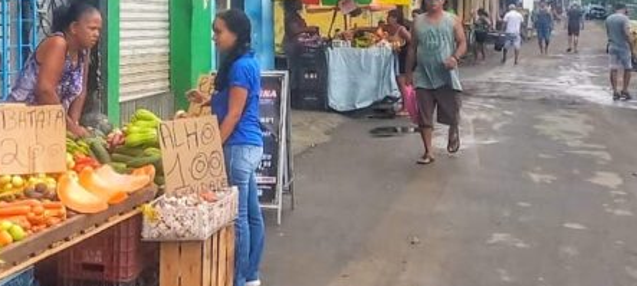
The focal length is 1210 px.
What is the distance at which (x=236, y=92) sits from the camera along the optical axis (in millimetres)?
7026

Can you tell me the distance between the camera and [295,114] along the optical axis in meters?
18.3

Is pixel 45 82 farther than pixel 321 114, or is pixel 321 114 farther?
pixel 321 114

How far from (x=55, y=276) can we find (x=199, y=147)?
40.5 inches

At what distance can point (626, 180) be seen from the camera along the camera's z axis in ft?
41.2

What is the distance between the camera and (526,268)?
8386 millimetres

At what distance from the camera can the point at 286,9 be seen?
20383 mm

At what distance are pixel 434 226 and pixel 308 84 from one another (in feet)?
30.8

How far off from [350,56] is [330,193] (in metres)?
7.61

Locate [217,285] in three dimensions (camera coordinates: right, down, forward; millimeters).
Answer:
(-545, 771, 6518)

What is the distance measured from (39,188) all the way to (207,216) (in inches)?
34.2

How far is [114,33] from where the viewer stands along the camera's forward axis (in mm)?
12303

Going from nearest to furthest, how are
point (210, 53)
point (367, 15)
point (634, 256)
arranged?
point (634, 256), point (210, 53), point (367, 15)

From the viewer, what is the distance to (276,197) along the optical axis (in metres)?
9.68

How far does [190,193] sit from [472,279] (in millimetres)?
2401

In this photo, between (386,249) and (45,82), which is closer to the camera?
(45,82)

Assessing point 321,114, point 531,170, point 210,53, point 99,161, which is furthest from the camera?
point 321,114

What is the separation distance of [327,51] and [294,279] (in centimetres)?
1104

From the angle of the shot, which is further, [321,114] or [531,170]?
[321,114]

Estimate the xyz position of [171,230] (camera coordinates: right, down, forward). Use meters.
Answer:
(-0.75, 0.45, 6.17)

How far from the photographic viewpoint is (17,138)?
622 centimetres

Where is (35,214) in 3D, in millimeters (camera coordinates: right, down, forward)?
(-1288, 327, 5473)

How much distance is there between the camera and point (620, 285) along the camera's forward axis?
7950 mm
